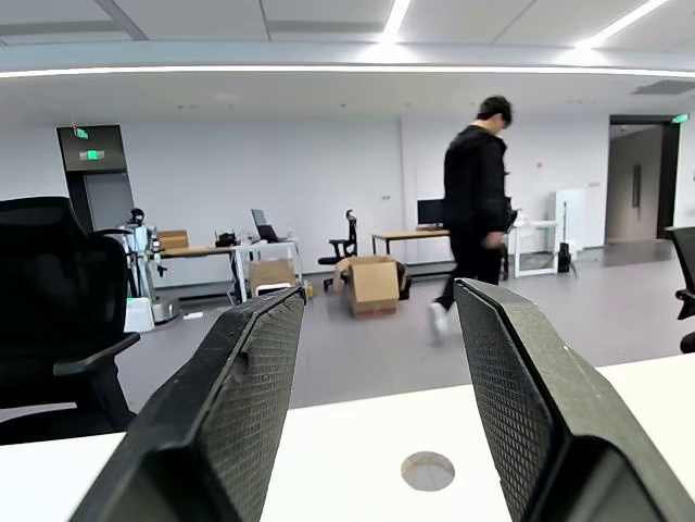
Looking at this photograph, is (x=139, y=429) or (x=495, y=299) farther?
(x=495, y=299)

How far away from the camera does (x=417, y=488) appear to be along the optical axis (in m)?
0.308

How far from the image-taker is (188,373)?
5.9 cm

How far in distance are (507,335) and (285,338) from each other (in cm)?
5.3

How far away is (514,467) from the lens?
0.213ft

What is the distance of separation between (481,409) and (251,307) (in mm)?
62

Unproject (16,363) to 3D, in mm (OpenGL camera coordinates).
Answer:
(-959, -238, -911)

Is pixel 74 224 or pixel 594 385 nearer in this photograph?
pixel 594 385

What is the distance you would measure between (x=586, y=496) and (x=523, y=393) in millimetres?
18

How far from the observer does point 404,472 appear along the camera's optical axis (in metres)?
0.327

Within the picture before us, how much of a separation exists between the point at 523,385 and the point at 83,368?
3.596 feet

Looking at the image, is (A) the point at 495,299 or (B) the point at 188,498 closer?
(B) the point at 188,498

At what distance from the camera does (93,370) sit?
87.1 cm

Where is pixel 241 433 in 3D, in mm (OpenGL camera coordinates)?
(-22, -29, -62)

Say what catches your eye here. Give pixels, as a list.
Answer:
- white wall [304, 162]

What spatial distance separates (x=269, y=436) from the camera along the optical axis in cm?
7.4

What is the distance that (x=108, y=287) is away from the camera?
3.240 ft

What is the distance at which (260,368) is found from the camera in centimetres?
7.0
